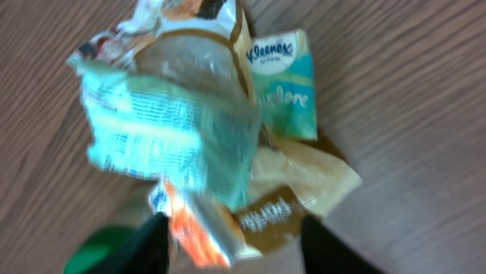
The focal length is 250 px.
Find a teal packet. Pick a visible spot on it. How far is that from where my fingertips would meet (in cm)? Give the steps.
Where the fingertips would meet: pixel (240, 226), depth ≈ 9.5 cm
Teal packet: pixel (279, 57), depth ≈ 15.9 cm
Forward = object depth − fingertip depth = 15.9 − 9.5 = 6.4 cm
Right of the fingertips ≈ 2.5 cm
Down from the fingertips ≈ -8.5 cm
Distance = √(forward² + right² + down²) = √(6.4² + 2.5² + (-8.5)²) = 10.9 cm
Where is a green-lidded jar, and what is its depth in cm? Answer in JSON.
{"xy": [129, 217], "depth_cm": 18.9}
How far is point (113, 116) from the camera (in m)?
0.143
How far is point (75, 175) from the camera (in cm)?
23.8
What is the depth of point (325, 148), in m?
0.206
